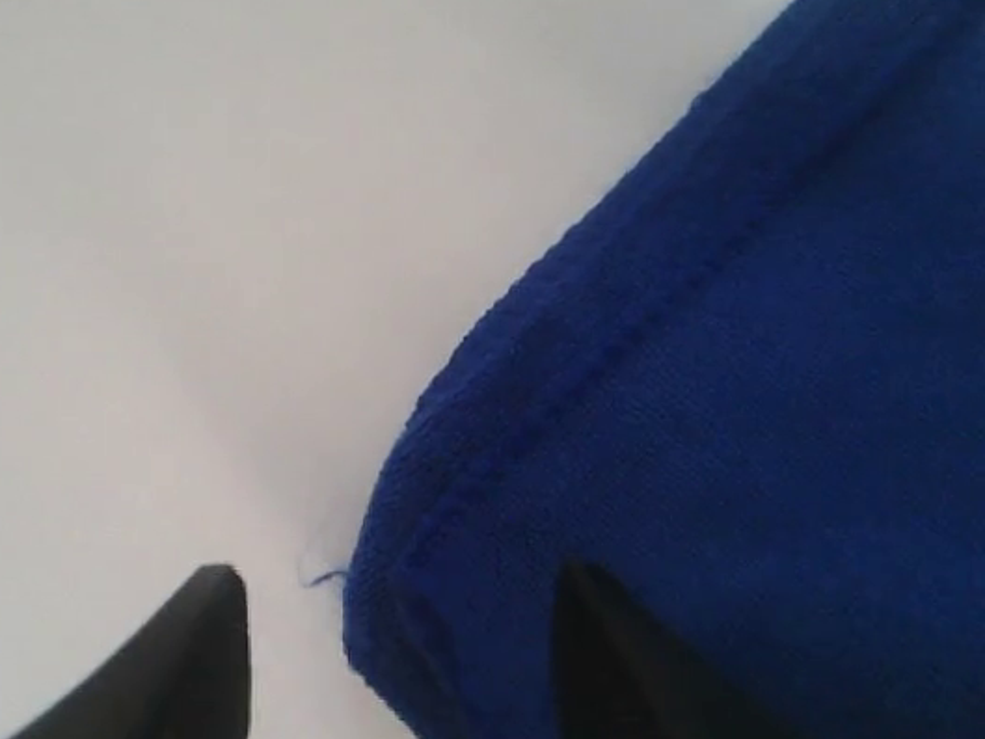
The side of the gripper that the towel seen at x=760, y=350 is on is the right.
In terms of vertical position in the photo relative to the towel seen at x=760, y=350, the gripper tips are further down.
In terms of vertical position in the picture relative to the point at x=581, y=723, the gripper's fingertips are further up.
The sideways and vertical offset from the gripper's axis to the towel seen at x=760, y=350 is 0.063 metres right and 0.022 metres up.
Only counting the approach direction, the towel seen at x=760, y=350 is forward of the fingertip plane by 0.050 metres.
